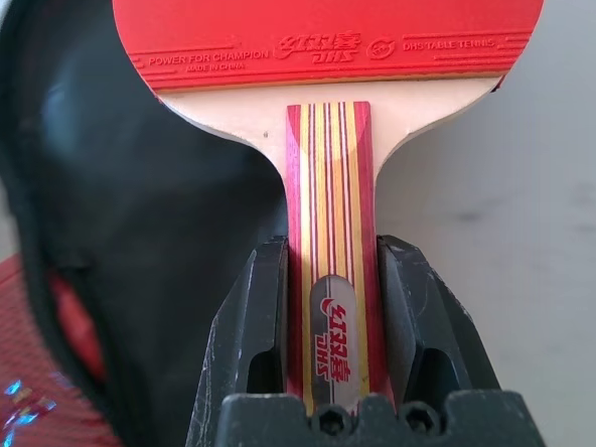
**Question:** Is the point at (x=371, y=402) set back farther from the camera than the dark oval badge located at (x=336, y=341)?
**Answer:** no

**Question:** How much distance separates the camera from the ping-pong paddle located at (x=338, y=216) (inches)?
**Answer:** 4.3 inches

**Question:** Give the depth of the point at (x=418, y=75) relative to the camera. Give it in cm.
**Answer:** 11.5 centimeters

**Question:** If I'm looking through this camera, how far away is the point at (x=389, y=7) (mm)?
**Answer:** 116 millimeters

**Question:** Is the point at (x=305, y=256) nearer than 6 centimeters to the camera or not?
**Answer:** no

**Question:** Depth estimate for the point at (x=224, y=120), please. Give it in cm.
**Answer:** 12.0 centimeters

